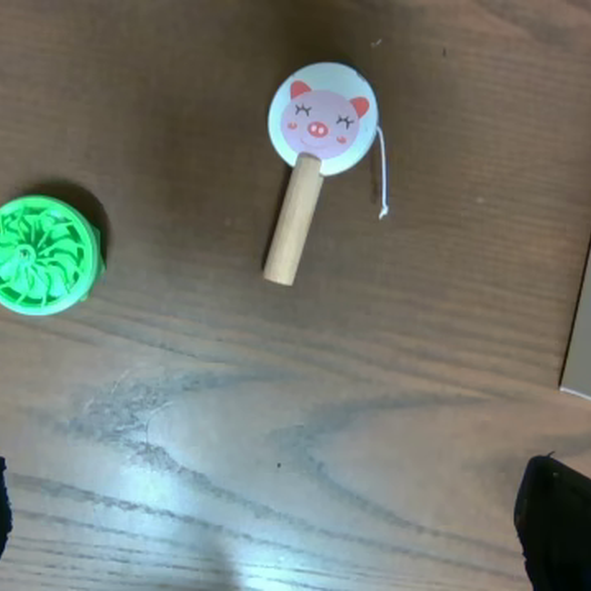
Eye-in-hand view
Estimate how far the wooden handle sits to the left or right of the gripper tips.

right by 0.022 m

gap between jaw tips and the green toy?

0.168 m

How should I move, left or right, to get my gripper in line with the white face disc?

right

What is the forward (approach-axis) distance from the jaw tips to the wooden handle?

0.167 m

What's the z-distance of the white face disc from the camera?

0.239 m

